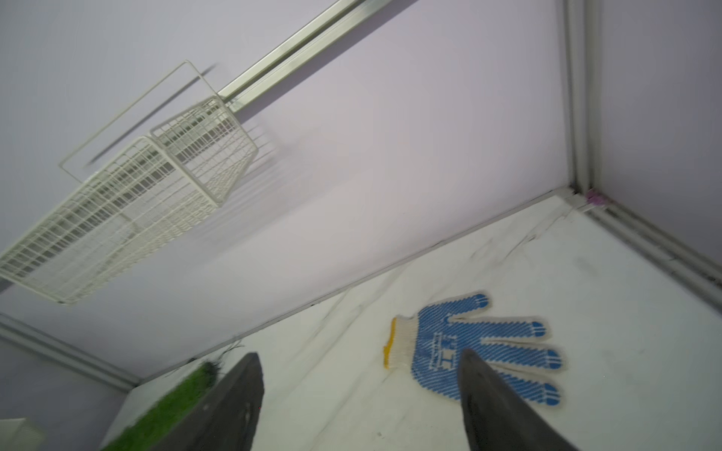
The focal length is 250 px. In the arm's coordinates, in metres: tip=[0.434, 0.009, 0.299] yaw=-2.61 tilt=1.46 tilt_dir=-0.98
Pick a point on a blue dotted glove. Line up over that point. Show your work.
Blue dotted glove: pixel (437, 352)
Where the gripper would land: below the picture
Gap right in the picture ≈ -0.021 m
Gap up in the picture ≈ 0.153 m
Picture right, in the arm's axes = (cos(yaw), sin(yaw)) = (cos(-2.61), sin(-2.61)) = (-0.862, -0.507)
Picture up, in the arm's axes = (-sin(yaw), cos(yaw)) = (0.507, -0.862)
Move = gap right × picture right + gap up × picture up = -0.021 × (-0.862, -0.507) + 0.153 × (0.507, -0.862) = (0.096, -0.121) m
New position = tip + move = (0.434, 0.009) + (0.096, -0.121) = (0.530, -0.112) m
Distance to move = √(0.096² + (-0.121)²) = 0.154 m
Lined up to begin with (within 0.02 m)? 0.154 ≥ 0.02, so no
